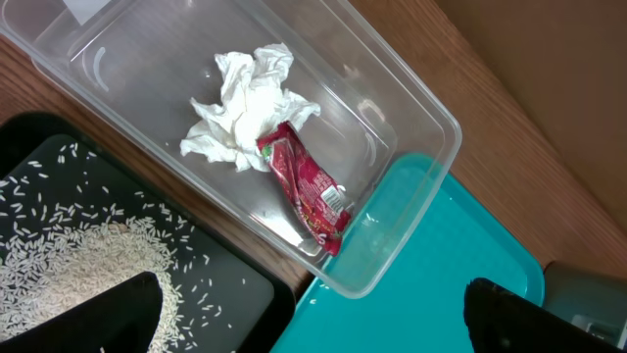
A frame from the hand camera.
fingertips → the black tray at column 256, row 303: 246 millimeters
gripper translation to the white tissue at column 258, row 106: Left 49 millimeters, up 6 millimeters, forward 203 millimeters
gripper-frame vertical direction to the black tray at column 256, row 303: Down
